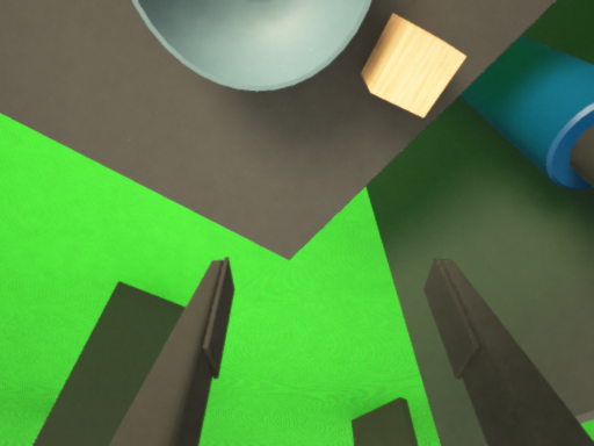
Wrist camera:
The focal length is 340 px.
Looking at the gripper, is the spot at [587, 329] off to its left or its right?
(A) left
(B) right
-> (B)
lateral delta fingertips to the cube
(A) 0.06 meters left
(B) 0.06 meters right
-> (B)
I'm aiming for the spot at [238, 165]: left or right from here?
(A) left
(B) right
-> (A)
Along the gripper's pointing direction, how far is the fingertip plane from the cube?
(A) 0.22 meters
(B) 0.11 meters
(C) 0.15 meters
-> (C)
